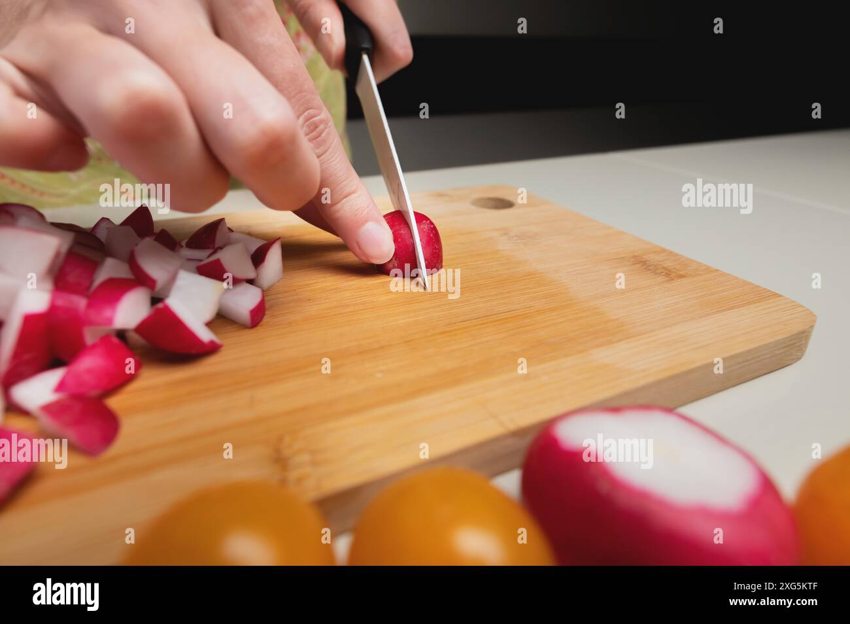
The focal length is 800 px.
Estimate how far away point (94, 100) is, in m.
0.146
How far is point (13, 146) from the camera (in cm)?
16.3
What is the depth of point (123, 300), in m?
0.166
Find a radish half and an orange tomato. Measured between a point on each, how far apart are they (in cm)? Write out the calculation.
Radish half: pixel (652, 493), depth ≈ 12.3 cm
Orange tomato: pixel (235, 530), depth ≈ 11.1 cm
Gap in the image plane ≈ 6.1 cm
Depth gap = 12.3 - 11.1 = 1.2 cm
Straight-line distance = √(gap in the image plane² + depth gap²) = √(6.1² + 1.2²) = 6.2 cm
